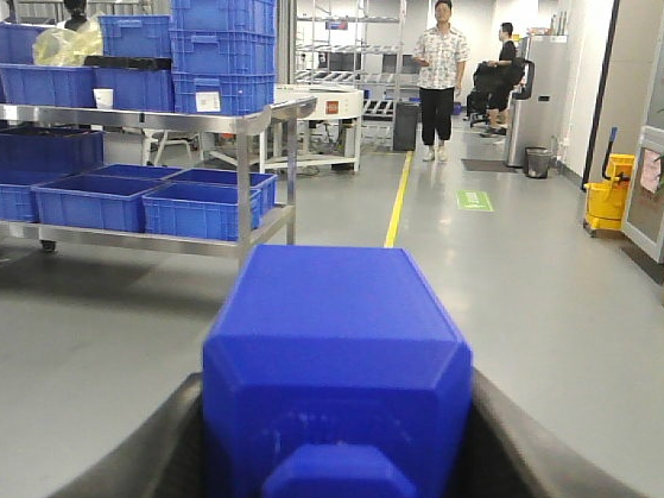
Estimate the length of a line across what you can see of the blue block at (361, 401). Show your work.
Physical size ≈ 4.5 cm
Opposite edges: (204, 405), (469, 399)
Size in the image = √((469 − 204)² + (405 − 399)²) = 265 px
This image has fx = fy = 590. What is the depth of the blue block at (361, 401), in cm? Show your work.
Depth = focal length × physical size ÷ size in the image = 590 × 4.5 ÷ 265 = 10.0 cm
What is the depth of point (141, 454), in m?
0.085
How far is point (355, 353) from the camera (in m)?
0.103
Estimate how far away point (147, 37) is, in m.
2.309
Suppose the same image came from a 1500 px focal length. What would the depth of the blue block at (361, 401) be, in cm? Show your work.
Depth = focal length × physical size ÷ size in the image = 1500 × 4.5 ÷ 265 = 25.5 cm
